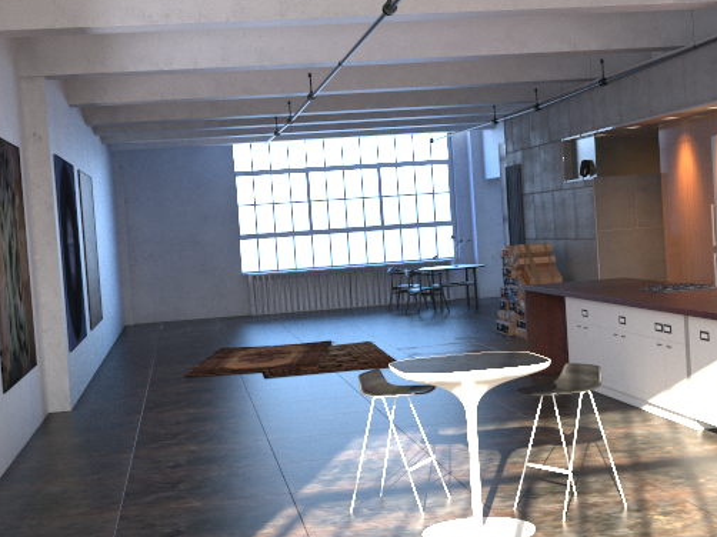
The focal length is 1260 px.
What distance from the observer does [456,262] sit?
27.1 meters

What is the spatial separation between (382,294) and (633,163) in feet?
34.8

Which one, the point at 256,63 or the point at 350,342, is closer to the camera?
the point at 256,63

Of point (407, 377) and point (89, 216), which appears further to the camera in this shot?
point (89, 216)

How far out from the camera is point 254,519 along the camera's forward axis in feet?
25.1

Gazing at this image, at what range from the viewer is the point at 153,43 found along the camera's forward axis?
43.3 ft

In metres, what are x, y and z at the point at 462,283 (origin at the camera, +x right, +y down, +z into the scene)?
(2.05, 0.30, 24.99)

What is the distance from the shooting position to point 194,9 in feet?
34.1

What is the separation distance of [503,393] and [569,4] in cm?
378

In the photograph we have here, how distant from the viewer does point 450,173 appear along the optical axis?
27118mm

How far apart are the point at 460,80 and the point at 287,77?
2265 millimetres

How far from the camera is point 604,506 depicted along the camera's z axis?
7.33 m

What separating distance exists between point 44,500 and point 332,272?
1816 centimetres

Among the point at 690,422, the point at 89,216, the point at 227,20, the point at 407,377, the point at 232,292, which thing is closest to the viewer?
the point at 407,377

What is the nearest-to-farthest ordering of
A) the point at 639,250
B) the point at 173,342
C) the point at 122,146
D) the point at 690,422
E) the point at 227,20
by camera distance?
1. the point at 690,422
2. the point at 227,20
3. the point at 639,250
4. the point at 173,342
5. the point at 122,146

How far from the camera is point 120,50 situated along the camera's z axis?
13.1m

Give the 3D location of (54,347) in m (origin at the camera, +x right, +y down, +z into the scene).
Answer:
(-3.15, 0.83, 13.23)

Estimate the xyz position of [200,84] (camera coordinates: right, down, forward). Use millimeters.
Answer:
(-1997, -2323, 16134)

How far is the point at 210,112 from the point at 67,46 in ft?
19.5

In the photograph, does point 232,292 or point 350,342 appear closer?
point 350,342

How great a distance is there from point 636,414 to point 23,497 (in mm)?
4927

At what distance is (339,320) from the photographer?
2317 centimetres

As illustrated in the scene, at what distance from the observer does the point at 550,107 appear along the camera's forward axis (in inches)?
711
